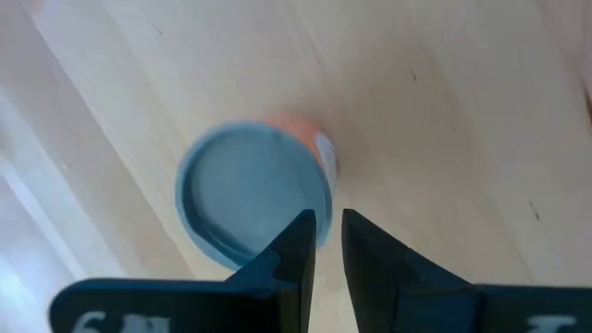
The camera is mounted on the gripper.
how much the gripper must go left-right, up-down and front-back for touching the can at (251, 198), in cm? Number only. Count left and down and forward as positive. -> [3.0, -0.2, 1.6]
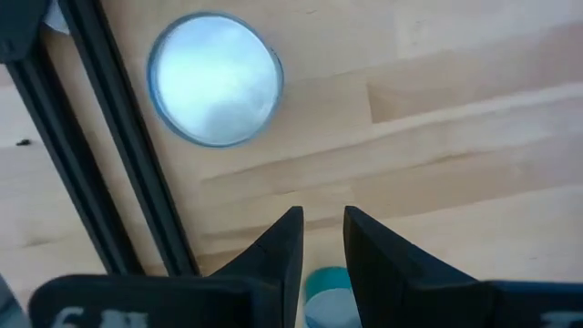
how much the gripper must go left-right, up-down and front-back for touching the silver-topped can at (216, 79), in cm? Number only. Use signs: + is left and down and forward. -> [5.0, -4.6, 6.0]
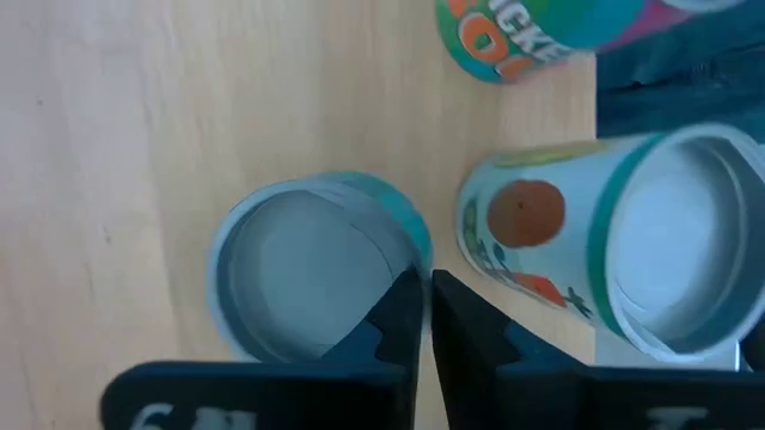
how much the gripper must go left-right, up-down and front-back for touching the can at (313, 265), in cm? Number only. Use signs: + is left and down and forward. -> [3.3, 0.0, 1.2]
